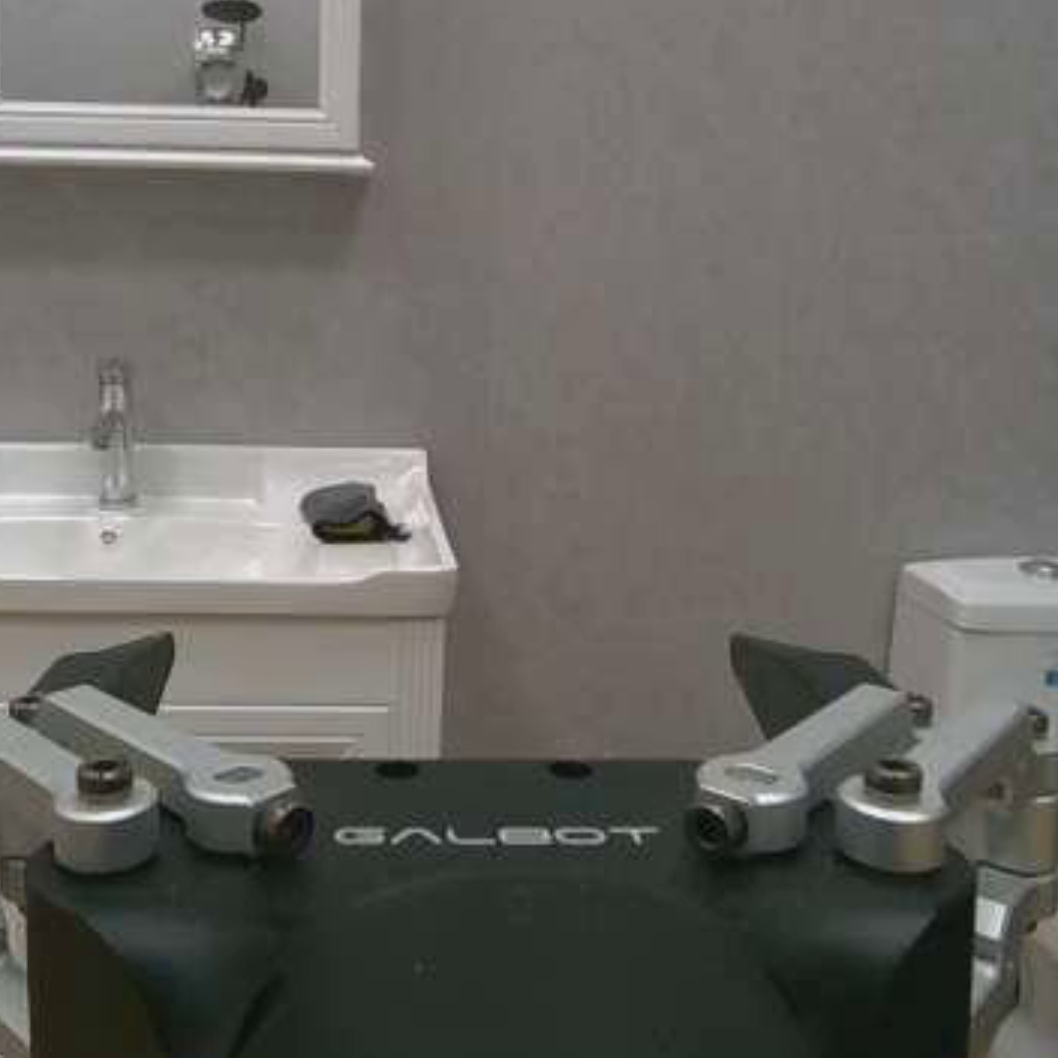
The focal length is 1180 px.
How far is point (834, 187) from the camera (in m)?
1.56
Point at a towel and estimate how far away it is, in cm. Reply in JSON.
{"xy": [344, 515], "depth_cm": 136.9}
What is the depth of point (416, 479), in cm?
153.2
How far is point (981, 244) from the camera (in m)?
1.58
